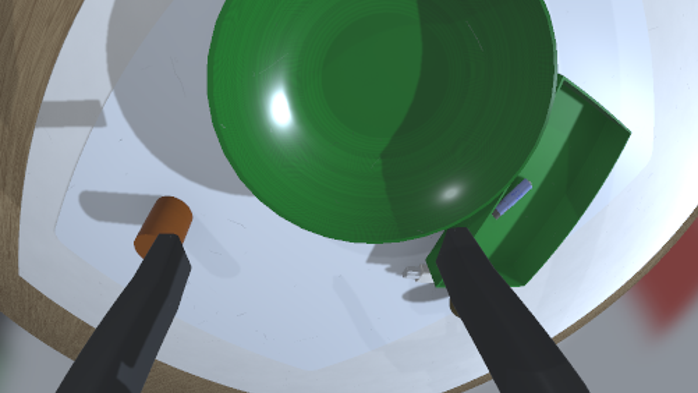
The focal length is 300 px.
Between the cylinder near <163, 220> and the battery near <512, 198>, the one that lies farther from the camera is the battery.
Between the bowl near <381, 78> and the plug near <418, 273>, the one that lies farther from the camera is the plug.
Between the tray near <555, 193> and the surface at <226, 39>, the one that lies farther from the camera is the tray near <555, 193>.
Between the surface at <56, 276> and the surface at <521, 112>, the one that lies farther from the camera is the surface at <56, 276>.
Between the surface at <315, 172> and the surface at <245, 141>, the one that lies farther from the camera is the surface at <315, 172>.
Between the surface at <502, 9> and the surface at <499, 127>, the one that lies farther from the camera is the surface at <499, 127>.
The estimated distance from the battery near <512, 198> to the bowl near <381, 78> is 16 centimeters.
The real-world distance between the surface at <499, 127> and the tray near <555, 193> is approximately 14 centimeters.
